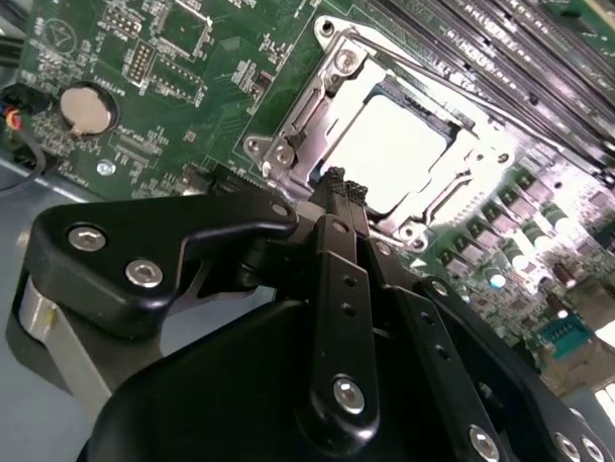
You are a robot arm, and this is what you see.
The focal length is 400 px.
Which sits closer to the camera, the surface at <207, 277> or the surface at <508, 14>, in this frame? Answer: the surface at <207, 277>
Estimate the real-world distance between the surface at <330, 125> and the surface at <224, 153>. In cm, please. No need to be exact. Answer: 5 centimeters
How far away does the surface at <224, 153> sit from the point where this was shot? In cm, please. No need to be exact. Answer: 18 centimeters
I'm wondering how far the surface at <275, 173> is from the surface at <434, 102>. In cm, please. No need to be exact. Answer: 7 centimeters
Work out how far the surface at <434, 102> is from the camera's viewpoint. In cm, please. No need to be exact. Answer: 16 centimeters
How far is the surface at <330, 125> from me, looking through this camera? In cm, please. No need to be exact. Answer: 16 centimeters
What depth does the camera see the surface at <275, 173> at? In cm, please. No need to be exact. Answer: 18 centimeters
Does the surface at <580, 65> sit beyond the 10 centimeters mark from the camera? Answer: yep
